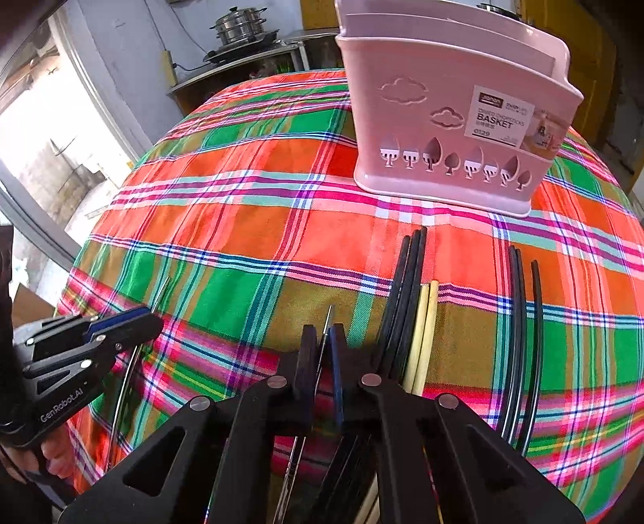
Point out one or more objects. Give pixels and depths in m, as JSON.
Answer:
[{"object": "white sticker", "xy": [501, 117], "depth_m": 0.088}, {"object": "pink basket", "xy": [407, 121], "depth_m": 0.117}]

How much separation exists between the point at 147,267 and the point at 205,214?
0.070m

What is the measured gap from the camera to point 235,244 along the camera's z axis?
6.54 inches

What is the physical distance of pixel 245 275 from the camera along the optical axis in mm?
153

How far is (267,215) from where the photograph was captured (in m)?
0.173

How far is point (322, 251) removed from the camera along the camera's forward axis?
0.151 metres

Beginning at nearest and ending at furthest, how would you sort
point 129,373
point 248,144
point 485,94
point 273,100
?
point 485,94
point 129,373
point 248,144
point 273,100

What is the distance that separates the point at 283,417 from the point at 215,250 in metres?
0.135

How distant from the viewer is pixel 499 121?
0.091 meters

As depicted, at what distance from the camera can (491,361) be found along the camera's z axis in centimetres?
10.1

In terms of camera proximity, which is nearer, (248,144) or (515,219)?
(515,219)

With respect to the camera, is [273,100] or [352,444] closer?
[352,444]

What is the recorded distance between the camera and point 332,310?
13.2cm

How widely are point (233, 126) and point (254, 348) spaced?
0.270m

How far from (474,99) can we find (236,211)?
17.9cm

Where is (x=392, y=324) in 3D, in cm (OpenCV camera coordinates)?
(3.7, 2.8, 12.2)

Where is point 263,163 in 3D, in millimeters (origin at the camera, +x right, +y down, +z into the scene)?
(-51, -95, 204)

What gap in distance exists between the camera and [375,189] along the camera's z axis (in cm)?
16.8
